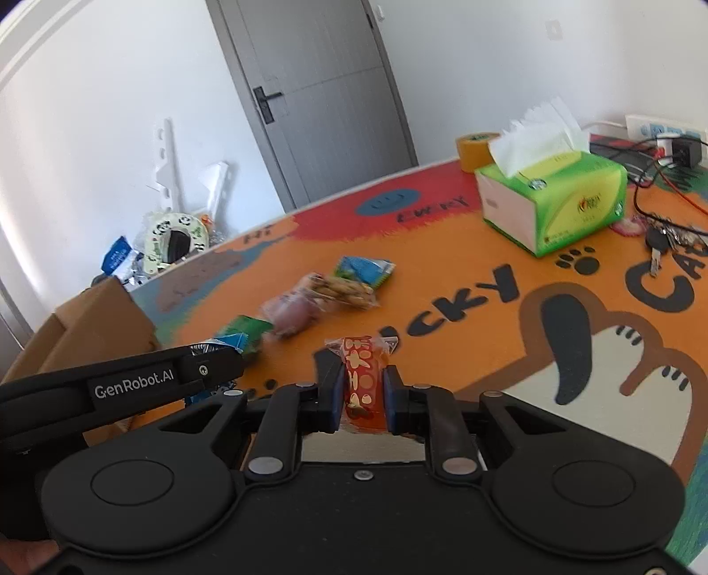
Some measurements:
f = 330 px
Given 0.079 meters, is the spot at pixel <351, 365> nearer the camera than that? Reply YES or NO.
NO
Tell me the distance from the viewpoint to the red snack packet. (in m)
0.122
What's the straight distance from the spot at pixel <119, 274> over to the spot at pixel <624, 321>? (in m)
2.266
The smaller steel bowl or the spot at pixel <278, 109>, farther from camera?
not visible
